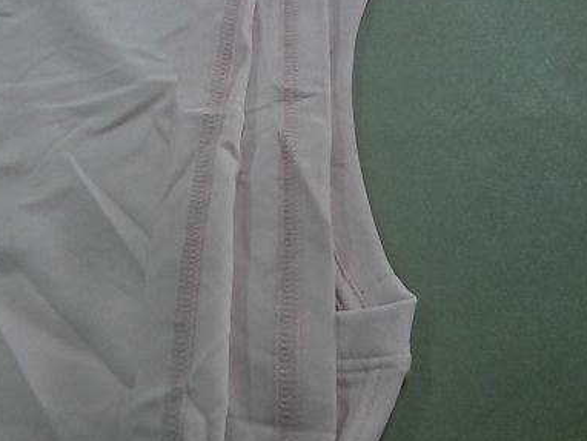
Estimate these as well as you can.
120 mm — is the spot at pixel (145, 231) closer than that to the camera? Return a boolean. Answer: false
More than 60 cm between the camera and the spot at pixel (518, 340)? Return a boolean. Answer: false
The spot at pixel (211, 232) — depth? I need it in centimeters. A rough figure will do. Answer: It's roughly 26 cm from the lens.
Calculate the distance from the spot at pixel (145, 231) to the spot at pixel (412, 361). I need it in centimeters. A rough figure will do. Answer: 11 cm
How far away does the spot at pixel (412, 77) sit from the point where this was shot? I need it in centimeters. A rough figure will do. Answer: The depth is 28 cm.
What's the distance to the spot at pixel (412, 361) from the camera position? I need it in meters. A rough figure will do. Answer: The camera is 0.23 m from the spot at pixel (412, 361).
